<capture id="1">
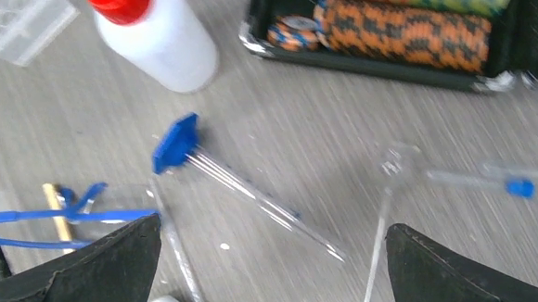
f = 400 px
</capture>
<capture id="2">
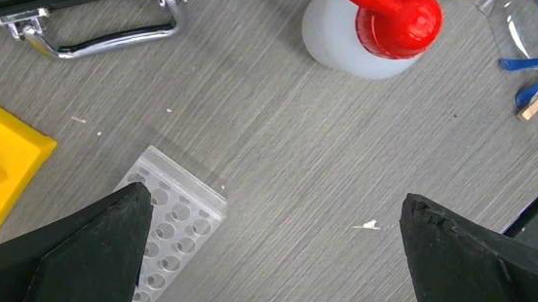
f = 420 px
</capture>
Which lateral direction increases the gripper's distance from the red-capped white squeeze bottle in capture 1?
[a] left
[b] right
b
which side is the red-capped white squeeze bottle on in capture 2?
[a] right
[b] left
a
